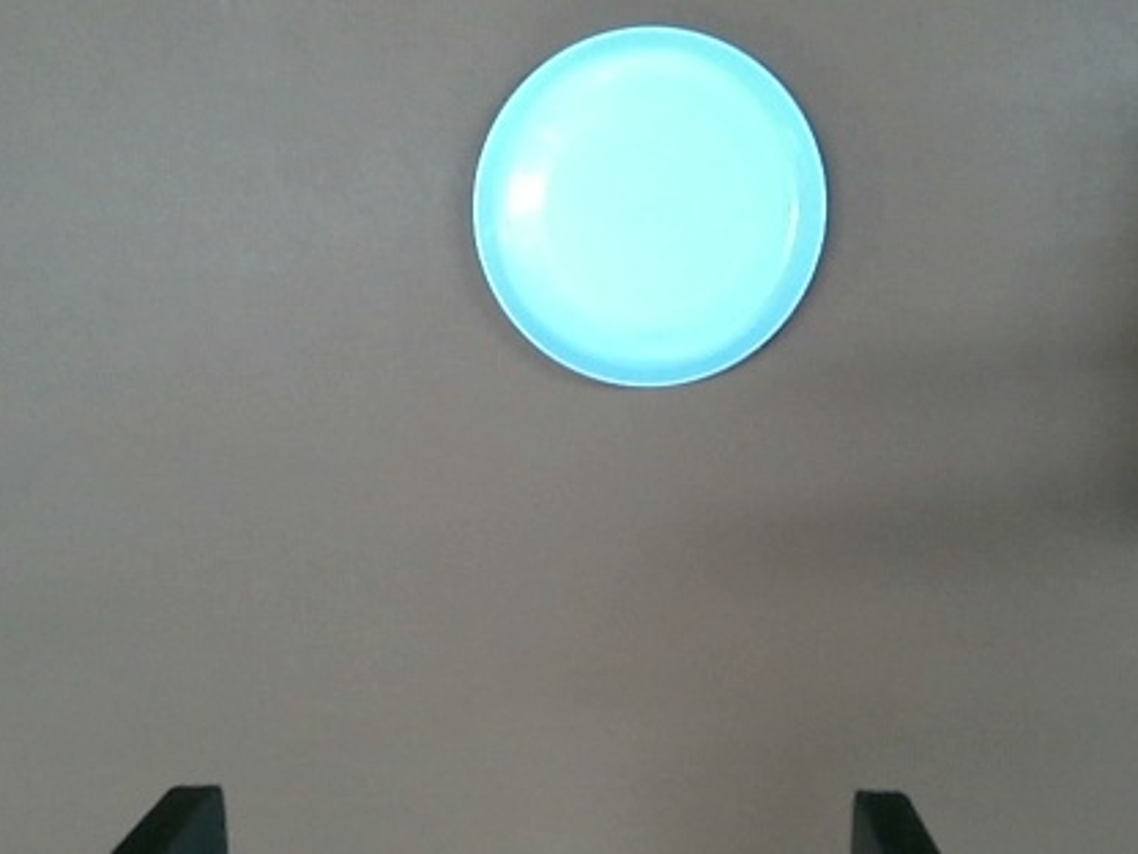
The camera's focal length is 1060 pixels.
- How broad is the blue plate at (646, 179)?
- 18.6 centimetres.
